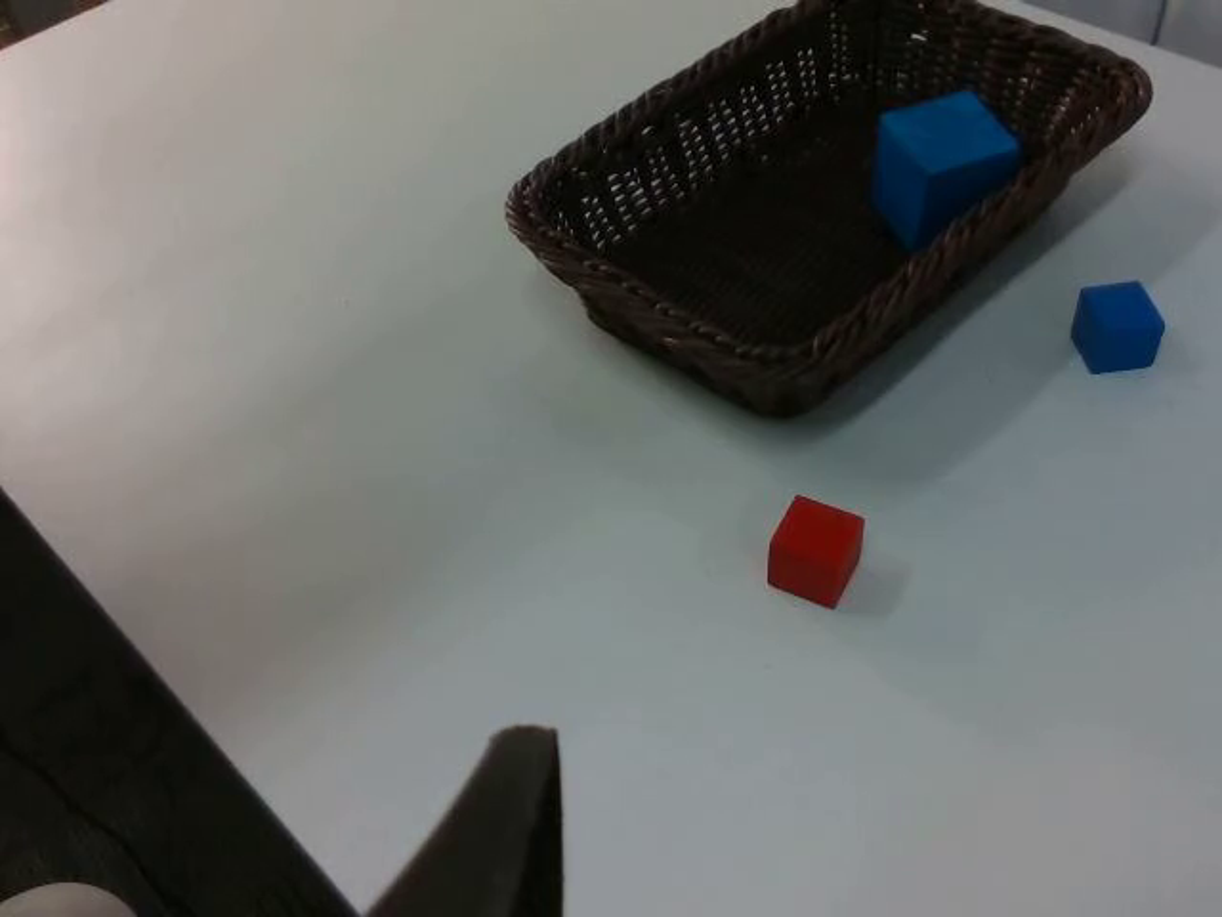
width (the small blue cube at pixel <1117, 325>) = 0.04 meters
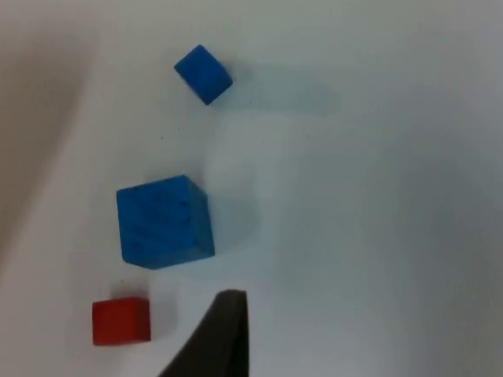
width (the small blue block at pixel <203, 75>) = 0.04 meters
